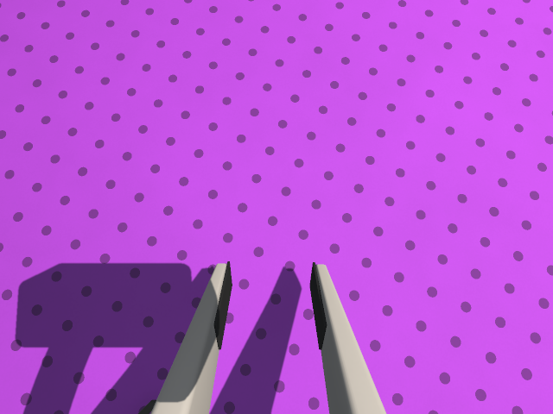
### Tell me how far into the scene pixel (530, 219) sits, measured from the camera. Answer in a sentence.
It's roughly 0.118 m from the lens.

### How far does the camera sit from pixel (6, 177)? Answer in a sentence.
The camera is 0.121 m from pixel (6, 177).

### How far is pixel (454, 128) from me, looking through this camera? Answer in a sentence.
I'd estimate 0.126 m.

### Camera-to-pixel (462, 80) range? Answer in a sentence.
That's 0.131 m.

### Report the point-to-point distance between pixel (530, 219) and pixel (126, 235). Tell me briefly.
~0.188 m

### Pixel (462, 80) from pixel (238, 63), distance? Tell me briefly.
Somewhere around 0.117 m.

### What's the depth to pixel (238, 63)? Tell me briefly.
Maybe 0.133 m.

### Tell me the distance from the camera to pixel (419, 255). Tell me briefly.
Depth: 0.115 m.

